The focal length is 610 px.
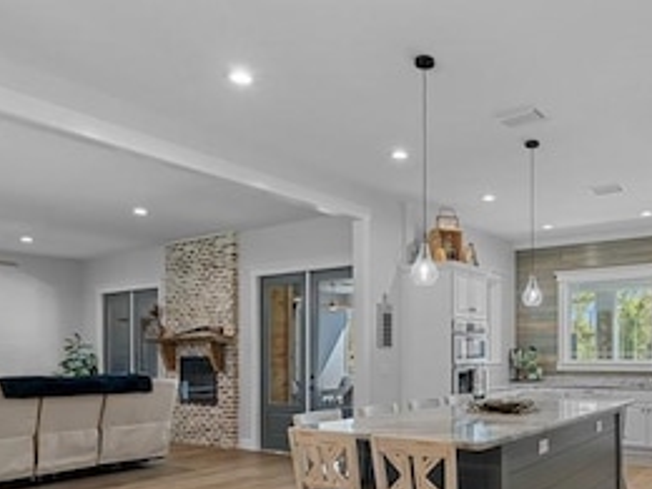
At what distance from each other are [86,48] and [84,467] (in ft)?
14.5

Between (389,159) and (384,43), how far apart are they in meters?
1.88

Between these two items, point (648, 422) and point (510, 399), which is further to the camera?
point (648, 422)

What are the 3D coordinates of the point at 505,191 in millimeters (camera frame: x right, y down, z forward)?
(1814, -507, 5952)

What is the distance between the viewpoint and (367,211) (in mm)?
6037

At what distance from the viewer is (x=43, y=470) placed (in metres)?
6.14

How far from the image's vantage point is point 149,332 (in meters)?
9.40

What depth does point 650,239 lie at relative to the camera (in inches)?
277

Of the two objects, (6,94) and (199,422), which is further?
(199,422)

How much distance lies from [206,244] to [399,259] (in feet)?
11.1

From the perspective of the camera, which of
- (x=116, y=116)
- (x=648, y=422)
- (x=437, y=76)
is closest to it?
(x=437, y=76)

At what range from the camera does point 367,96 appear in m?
4.00

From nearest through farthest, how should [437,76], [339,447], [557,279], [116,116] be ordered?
[339,447] → [437,76] → [116,116] → [557,279]

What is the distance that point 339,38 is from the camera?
10.9 feet

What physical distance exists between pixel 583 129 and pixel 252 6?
2.41m

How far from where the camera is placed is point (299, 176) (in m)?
5.50

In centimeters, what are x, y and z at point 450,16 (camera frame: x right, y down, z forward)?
(62, -106, 301)

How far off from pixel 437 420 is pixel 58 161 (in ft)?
13.4

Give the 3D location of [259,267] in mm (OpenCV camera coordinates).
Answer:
(-723, 339, 8082)

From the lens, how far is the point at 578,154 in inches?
186

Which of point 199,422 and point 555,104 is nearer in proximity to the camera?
point 555,104

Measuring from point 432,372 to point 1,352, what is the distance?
728 cm

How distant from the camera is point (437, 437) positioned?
255cm
